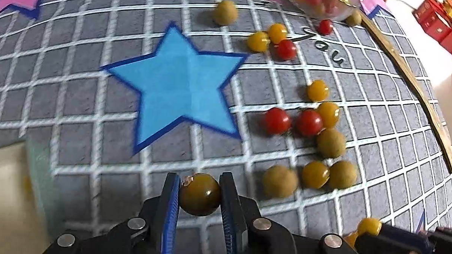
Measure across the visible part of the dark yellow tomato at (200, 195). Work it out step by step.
True span ≈ 2.3 cm
Edge pixels: (200, 172), (200, 216)
Span in pixels = 216 - 172 = 44 px
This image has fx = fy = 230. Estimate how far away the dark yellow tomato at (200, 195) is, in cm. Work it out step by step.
Distance = focal length × true span / span in pixels = 230 × 2.3 / 44 = 12.0 cm
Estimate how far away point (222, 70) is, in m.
0.21
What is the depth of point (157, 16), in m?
0.23
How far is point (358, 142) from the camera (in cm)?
19.2
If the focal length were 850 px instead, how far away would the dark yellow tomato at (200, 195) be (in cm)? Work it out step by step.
Distance = focal length × true span / span in pixels = 850 × 2.3 / 44 = 44.4 cm
